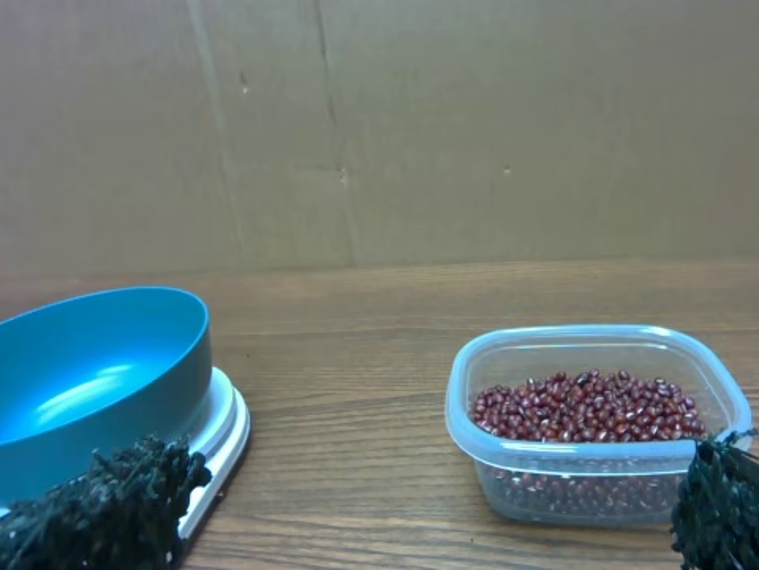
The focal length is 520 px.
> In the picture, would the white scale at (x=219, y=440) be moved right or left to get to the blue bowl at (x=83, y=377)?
left
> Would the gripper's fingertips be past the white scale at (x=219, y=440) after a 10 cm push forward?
no
